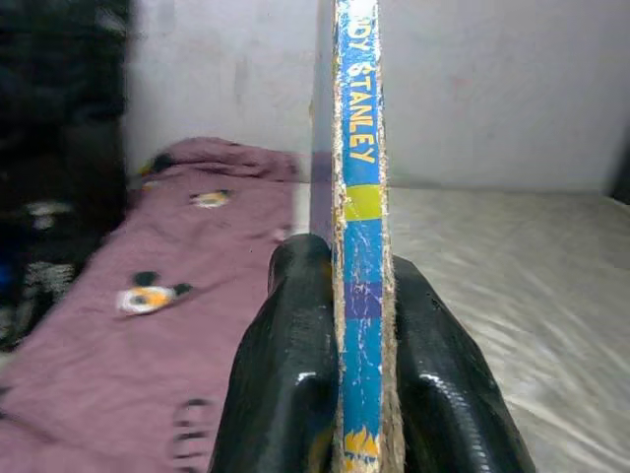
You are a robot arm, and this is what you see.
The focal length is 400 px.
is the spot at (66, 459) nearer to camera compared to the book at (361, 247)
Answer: no
